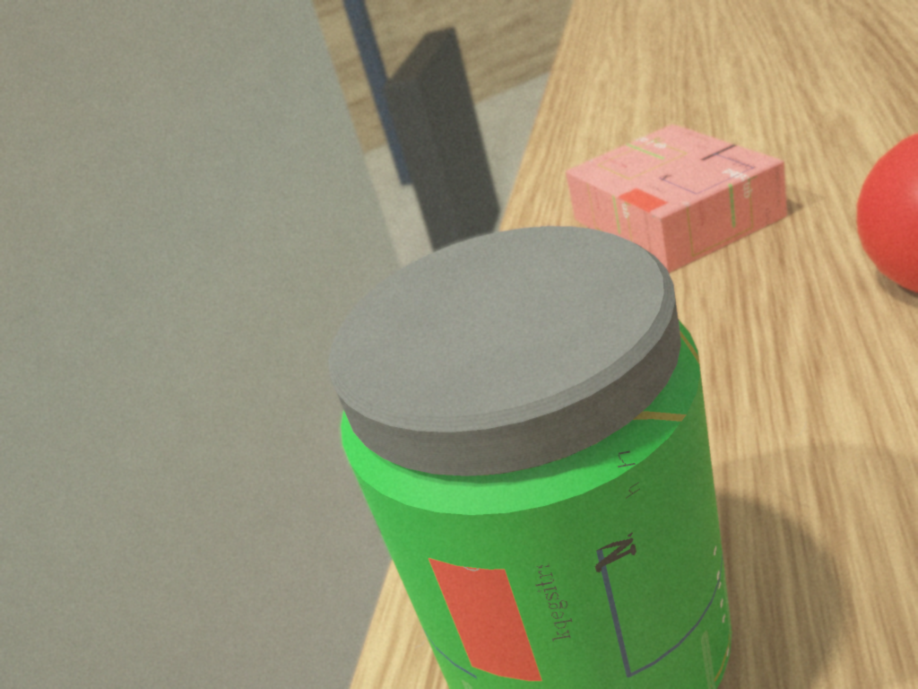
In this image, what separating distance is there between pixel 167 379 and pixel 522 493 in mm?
542

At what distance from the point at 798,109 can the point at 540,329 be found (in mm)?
414

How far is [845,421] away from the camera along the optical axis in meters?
0.282

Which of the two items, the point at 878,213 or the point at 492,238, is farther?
the point at 878,213

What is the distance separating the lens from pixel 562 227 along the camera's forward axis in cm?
20.0

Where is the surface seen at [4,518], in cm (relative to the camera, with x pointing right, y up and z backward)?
(-26.9, -10.3, -48.7)

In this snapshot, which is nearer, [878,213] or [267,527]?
[878,213]

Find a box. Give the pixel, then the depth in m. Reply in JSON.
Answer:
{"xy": [679, 194], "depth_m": 0.385}

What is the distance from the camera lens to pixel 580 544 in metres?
0.160

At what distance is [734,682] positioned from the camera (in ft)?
0.710

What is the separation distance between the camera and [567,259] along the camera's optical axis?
0.612ft

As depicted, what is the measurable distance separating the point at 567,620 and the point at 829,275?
9.61 inches

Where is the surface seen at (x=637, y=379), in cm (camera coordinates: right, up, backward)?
(3.3, -0.6, -15.4)

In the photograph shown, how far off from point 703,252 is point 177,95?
19.27 inches

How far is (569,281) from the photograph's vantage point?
0.178 metres

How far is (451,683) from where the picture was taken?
21.2 cm

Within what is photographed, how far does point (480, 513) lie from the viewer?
0.512ft

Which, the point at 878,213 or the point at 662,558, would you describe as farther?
the point at 878,213
